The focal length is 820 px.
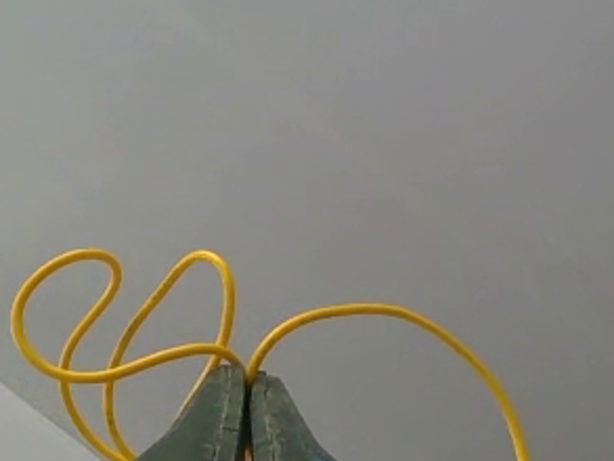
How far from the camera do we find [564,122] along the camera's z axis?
2.291ft

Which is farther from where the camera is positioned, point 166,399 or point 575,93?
point 166,399

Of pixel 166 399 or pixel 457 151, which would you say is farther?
pixel 166 399

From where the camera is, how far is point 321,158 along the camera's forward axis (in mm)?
719

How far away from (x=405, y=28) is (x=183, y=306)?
0.310 m

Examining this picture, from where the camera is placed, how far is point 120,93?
0.728m

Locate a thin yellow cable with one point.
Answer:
[382,311]

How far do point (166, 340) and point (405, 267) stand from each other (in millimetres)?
229

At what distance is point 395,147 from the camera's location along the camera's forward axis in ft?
2.339

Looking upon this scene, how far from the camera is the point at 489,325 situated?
725mm

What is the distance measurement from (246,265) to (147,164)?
126 millimetres

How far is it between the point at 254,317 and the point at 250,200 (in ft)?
0.348

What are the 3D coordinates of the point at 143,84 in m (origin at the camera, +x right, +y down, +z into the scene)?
(-0.144, -0.127, 0.726)

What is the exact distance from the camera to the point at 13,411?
75.4 cm

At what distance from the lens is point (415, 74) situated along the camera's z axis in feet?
2.308

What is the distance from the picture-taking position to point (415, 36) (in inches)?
27.55

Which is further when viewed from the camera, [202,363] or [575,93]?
[202,363]

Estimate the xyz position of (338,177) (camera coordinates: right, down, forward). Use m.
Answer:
(0.026, -0.045, 0.720)
